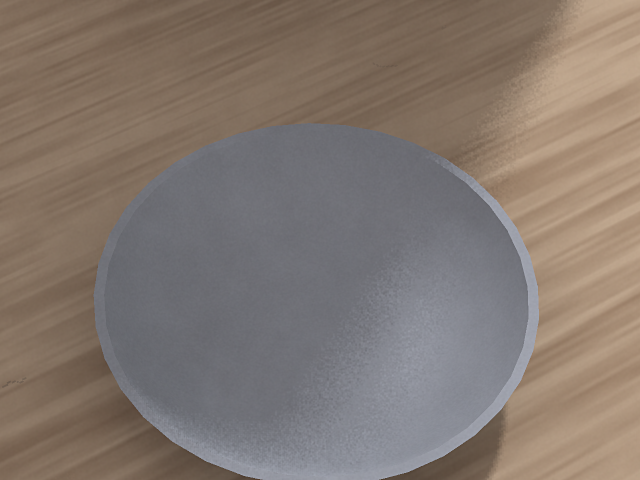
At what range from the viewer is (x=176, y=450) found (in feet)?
1.625

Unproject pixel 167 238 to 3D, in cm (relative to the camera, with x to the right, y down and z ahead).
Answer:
(-4.6, 0.0, 52.4)

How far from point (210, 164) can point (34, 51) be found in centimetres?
9.3

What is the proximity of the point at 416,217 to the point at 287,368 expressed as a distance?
0.065m

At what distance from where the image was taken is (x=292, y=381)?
0.506 m

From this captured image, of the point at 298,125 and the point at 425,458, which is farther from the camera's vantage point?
the point at 298,125

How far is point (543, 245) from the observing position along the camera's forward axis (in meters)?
0.544

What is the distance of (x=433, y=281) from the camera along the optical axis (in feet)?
1.729

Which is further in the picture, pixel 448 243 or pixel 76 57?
pixel 76 57

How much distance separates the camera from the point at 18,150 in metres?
0.561

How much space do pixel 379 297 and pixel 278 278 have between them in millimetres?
31

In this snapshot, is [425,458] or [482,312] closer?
[425,458]

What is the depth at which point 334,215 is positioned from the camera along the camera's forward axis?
54.0 cm

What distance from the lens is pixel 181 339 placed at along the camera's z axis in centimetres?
51.2

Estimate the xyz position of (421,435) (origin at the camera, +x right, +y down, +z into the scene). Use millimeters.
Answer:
(28, 55, 487)

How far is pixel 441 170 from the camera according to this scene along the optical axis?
1.742 ft

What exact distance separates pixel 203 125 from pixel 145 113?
2.0 cm
